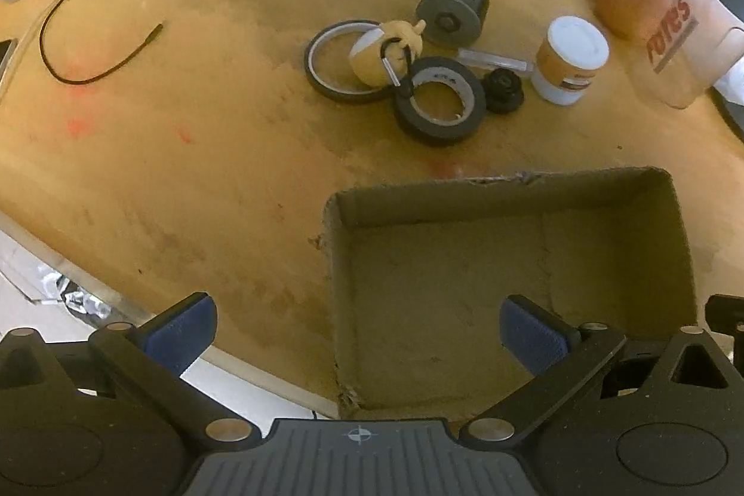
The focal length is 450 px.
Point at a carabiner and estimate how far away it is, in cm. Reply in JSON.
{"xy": [381, 52], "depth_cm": 30.1}
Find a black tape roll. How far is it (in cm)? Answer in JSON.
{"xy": [440, 100], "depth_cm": 36.0}
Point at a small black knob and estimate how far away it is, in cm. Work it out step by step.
Location: (503, 89)
Edge pixels: (498, 68), (508, 113)
Size in the image = √((508 - 498)² + (113 - 68)²) = 46 px
Actual size ≈ 3.8 cm
Depth = focal length × actual size / size in the image = 450 × 3.8 / 46 = 37.2 cm
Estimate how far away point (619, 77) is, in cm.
37.1
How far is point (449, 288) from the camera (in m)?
0.301
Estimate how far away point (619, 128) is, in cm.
35.1
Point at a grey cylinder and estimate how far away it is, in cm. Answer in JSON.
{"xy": [452, 8], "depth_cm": 33.6}
